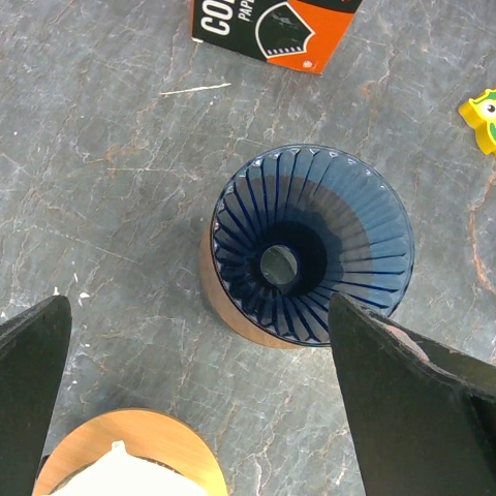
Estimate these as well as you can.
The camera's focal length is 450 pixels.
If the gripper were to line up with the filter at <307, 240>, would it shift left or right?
Right.

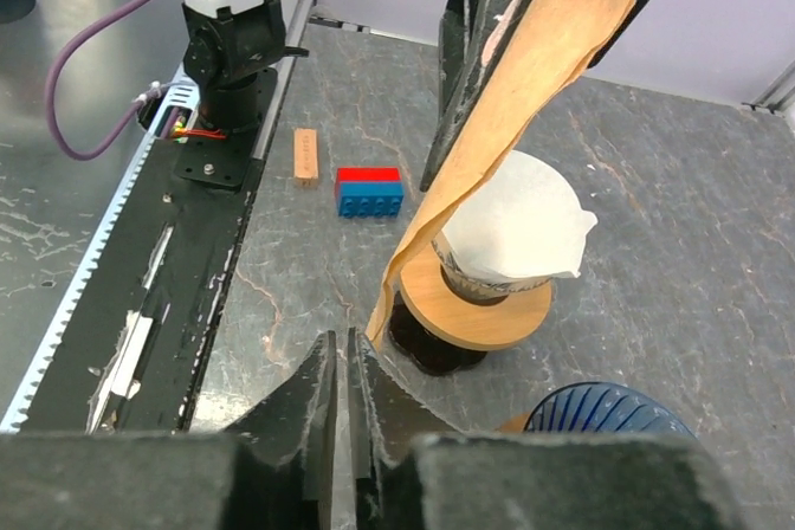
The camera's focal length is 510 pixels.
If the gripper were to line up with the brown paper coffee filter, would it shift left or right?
Right.

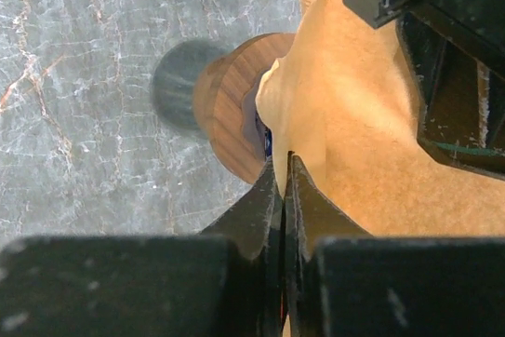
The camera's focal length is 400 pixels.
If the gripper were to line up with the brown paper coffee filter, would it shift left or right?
Right.

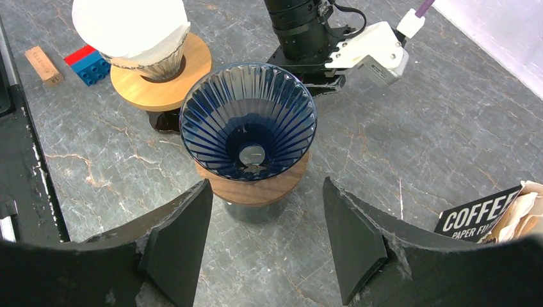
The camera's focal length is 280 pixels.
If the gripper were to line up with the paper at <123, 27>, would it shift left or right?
Left.

